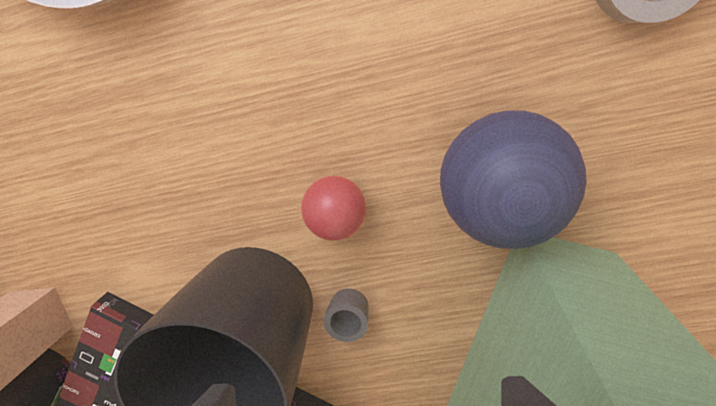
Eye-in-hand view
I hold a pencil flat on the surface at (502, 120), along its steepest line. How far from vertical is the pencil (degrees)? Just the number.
15

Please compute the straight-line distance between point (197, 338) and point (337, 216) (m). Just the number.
0.151

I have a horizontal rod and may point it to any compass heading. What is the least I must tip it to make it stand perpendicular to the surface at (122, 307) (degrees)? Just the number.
0

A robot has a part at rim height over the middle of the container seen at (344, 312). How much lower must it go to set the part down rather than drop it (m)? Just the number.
0.017

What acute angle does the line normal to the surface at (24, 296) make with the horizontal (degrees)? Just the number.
0

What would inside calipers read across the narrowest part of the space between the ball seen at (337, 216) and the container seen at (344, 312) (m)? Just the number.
0.048

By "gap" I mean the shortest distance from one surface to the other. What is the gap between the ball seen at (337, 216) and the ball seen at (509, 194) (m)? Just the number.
0.047

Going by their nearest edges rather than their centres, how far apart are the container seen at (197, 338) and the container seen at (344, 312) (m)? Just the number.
0.010

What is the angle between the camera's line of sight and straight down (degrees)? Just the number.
22

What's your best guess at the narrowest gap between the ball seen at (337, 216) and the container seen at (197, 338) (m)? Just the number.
0.039

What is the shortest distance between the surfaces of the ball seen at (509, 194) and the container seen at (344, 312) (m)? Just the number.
0.092

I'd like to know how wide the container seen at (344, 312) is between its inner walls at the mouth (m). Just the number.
0.021

